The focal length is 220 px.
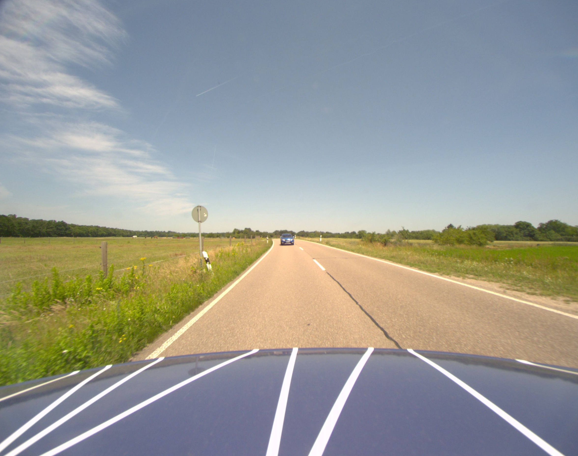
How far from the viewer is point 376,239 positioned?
28.4 metres

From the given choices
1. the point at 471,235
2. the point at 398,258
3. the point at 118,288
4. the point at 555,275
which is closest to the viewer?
the point at 118,288

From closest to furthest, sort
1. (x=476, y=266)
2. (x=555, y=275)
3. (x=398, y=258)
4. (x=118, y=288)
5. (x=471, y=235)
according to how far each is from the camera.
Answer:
1. (x=118, y=288)
2. (x=555, y=275)
3. (x=476, y=266)
4. (x=398, y=258)
5. (x=471, y=235)

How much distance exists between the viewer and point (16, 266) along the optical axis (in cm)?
1303

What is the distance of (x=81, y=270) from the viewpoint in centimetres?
1069

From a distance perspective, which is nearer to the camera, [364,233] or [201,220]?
[201,220]

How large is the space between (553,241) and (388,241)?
2304 inches

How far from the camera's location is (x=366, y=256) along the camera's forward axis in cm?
1411

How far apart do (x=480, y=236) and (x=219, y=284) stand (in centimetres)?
4655

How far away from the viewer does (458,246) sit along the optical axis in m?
33.2

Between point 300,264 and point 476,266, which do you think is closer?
point 476,266

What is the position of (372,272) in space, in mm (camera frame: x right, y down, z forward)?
(3356, 1793, 8749)

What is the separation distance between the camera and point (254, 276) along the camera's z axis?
9082 millimetres

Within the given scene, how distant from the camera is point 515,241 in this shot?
5677cm

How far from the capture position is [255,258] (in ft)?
45.8

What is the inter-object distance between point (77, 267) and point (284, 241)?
66.3 feet

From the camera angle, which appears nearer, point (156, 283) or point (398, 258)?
point (156, 283)

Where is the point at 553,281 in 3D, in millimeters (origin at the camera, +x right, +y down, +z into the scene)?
(7725, 1560, 6209)

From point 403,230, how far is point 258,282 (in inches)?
1222

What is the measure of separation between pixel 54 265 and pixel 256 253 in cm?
1169

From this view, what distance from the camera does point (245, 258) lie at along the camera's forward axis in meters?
13.7

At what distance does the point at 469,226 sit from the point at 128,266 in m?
53.4

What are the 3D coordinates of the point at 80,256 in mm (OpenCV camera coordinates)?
(-16770, 2361, 18434)
